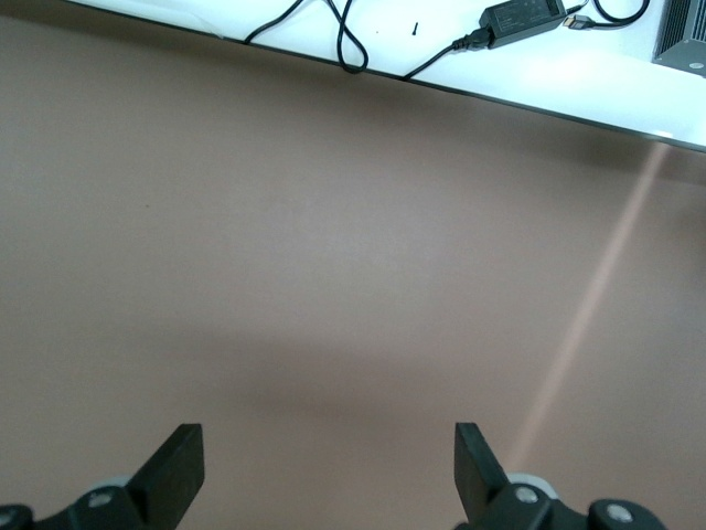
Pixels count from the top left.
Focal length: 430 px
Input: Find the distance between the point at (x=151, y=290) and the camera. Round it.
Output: About 55 centimeters.
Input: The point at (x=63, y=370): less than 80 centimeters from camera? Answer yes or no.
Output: Yes.
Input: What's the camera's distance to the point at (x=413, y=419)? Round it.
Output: About 57 centimeters.
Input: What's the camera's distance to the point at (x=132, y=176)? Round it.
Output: About 56 centimeters.
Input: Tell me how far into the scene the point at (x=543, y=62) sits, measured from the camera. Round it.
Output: About 58 centimeters.
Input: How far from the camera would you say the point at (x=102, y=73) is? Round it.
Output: About 56 centimeters.
